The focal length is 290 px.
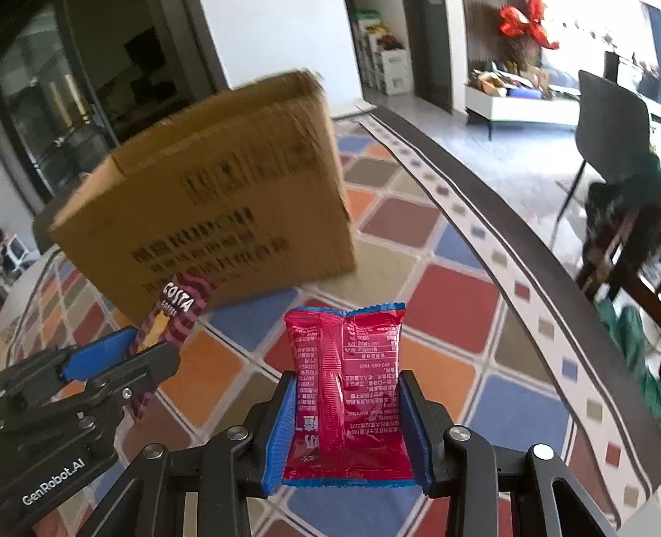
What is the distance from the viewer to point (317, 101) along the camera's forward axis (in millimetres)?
142

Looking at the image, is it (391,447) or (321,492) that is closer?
(391,447)

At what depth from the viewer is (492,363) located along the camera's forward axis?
0.553 ft

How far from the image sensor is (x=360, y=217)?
29.9 centimetres

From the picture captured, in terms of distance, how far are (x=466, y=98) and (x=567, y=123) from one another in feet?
3.395

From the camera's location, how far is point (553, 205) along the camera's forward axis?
1309 millimetres

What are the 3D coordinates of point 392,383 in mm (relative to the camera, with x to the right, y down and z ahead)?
(23, 43, 103)

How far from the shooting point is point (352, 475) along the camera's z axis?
9.1 centimetres

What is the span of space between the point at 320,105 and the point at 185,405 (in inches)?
9.08

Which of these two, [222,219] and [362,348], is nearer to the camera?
[362,348]

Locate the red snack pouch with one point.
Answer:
(346,390)

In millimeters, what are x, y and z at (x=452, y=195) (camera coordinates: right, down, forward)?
(133, -84, 298)

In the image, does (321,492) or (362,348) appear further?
(321,492)

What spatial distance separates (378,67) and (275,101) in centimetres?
361.2

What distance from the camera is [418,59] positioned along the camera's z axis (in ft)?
8.540

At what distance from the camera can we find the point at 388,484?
0.290ft

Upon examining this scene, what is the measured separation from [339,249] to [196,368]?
15.3cm

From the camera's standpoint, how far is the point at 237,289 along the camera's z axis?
0.237m
